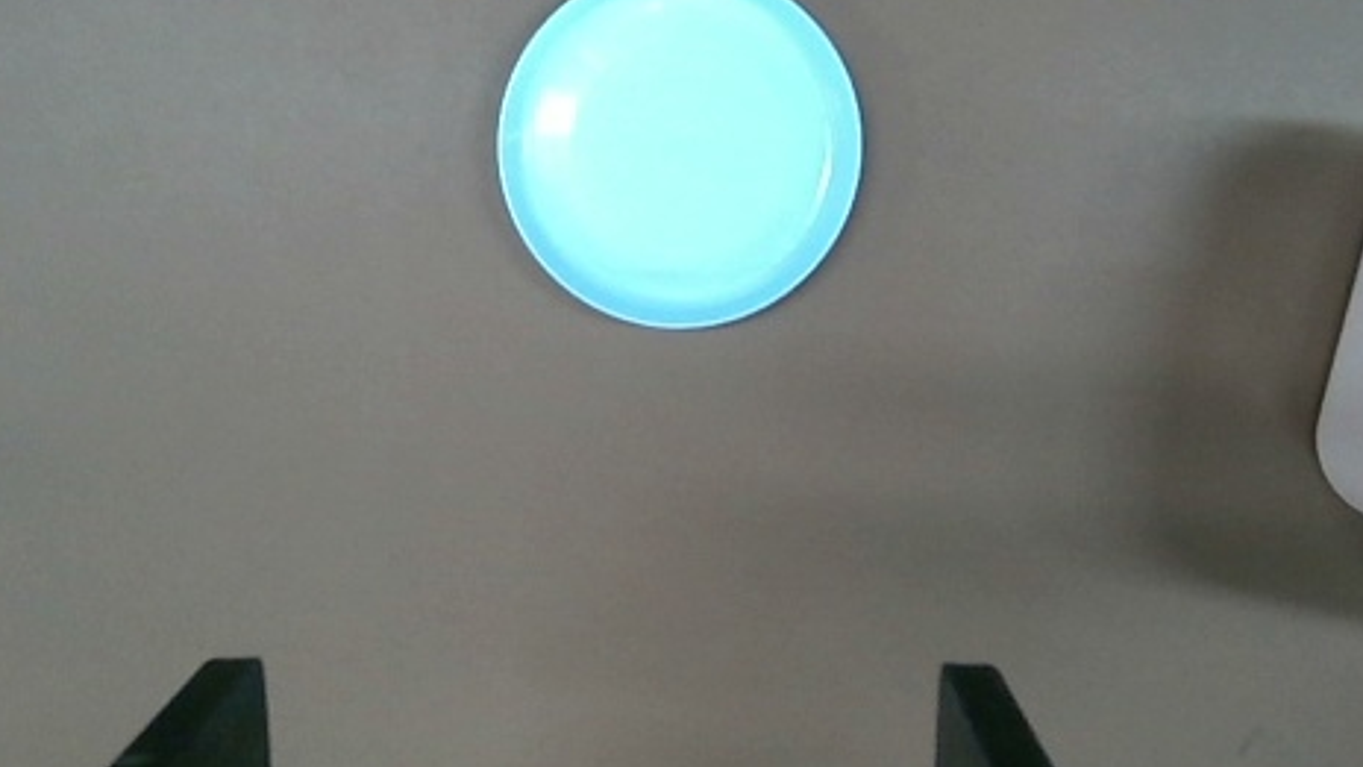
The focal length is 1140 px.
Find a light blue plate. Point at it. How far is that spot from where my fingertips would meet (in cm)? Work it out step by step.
Where the fingertips would meet: at (601, 727), depth ≈ 16.4 cm
Light blue plate: at (680, 110), depth ≈ 59.2 cm
Ahead = object depth - fingertip depth = 59.2 - 16.4 = 42.8 cm
Right of the fingertips ≈ 1.4 cm
Down from the fingertips ≈ -15.9 cm
Total distance = √(ahead² + right² + down²) = √(42.8² + 1.4² + (-15.9)²) = 45.7 cm
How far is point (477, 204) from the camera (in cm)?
60.0
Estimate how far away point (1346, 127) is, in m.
0.60
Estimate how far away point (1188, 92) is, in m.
0.60
